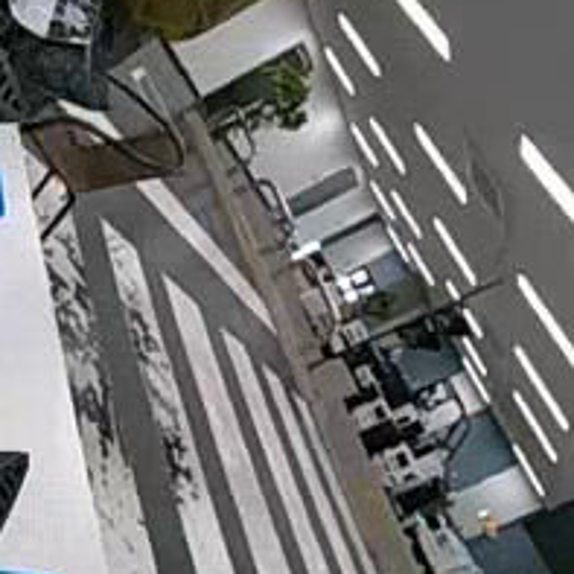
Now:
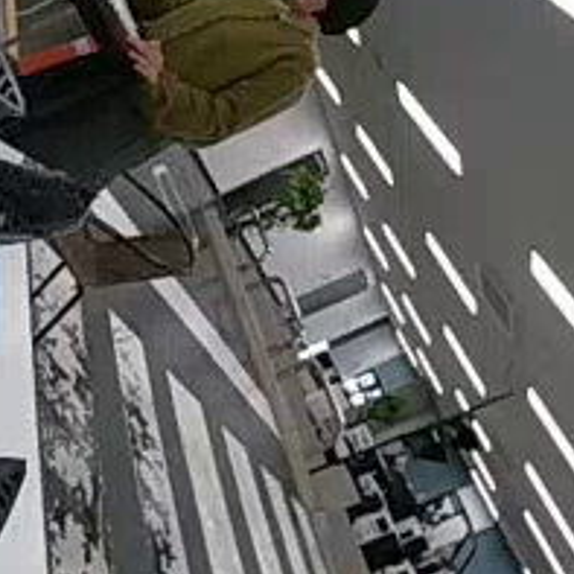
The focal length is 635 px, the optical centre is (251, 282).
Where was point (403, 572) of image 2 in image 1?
[400, 453]
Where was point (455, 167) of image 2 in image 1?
[444, 53]
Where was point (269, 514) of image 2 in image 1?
[271, 407]
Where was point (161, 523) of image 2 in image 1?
[170, 419]
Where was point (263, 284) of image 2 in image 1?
[251, 187]
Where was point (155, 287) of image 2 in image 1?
[145, 192]
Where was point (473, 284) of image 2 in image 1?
[463, 174]
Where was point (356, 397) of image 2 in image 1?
[350, 294]
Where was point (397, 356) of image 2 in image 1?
[389, 253]
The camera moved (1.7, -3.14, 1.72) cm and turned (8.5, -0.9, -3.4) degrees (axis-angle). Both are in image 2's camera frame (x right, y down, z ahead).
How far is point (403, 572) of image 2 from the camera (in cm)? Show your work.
Same point in image 1: (400, 453)
Lens distortion: small
Without the rotation = (400, 453) rotated by (-8.5, 0.9, 3.4) degrees = (405, 569)
Disparity in y = 569 - 572 = -3 px, too small to triangulate
Estimated depth ≈ 871.5 cm
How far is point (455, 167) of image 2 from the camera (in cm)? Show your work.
Same point in image 1: (444, 53)
Lens distortion: small
Without the rotation = (444, 53) rotated by (-8.5, 0.9, 3.4) degrees = (457, 165)
Disparity in x = 457 - 455 = 2 px, too small to triangulate
Estimated depth ≈ 566.6 cm
